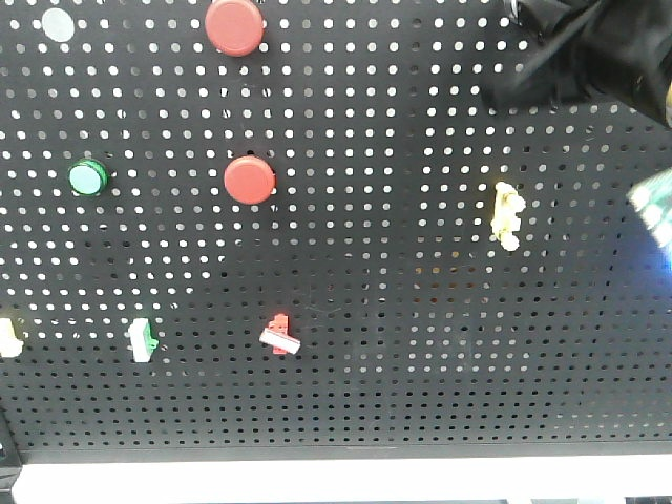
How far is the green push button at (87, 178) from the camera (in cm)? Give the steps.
Edge pixels: (87, 161), (87, 195)
Physical size ≈ 2.7 cm
Size in pixels = 195 - 161 = 34 px
Focal length ≈ 520 px
Distance = focal length × physical size / size in pixels = 520 × 2.7 / 34 = 41.3 cm
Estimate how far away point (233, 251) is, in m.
0.449
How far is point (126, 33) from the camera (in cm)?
37.0
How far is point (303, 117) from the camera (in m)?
0.400
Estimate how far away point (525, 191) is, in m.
0.436
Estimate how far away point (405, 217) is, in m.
0.439
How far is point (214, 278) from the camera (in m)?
0.459
